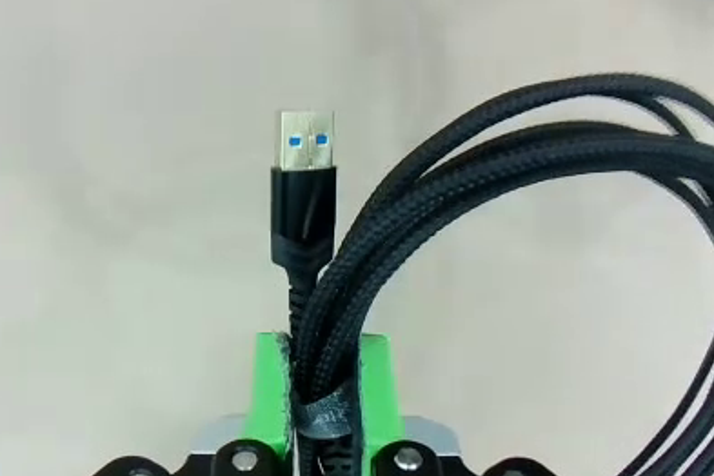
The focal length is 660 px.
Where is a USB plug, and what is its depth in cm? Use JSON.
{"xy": [306, 158], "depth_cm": 13.4}
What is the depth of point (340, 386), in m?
0.15
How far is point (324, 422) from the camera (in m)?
0.15
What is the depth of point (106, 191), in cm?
25.1
